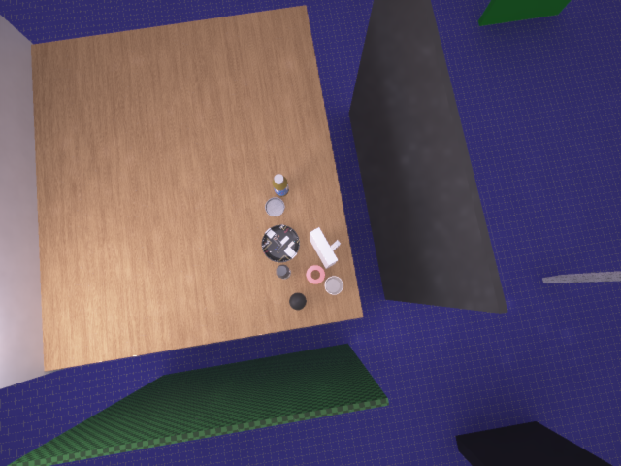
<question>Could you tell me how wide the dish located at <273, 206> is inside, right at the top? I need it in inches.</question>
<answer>2.5</answer>
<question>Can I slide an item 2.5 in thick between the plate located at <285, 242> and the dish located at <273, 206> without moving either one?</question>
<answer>no</answer>
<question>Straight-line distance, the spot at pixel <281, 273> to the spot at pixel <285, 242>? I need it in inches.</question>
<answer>6.5</answer>
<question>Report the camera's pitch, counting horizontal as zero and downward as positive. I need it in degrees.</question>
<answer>81</answer>
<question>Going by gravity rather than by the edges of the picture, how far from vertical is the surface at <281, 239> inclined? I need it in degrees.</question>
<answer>90</answer>
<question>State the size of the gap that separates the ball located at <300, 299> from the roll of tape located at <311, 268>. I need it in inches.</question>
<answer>1.8</answer>
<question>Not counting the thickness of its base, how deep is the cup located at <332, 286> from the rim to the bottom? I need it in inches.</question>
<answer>2.2</answer>
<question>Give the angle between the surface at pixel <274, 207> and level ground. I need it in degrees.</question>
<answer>0</answer>
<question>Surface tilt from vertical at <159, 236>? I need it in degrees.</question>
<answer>90</answer>
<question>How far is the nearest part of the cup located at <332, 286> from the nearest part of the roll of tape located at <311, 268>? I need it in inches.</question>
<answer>0.4</answer>
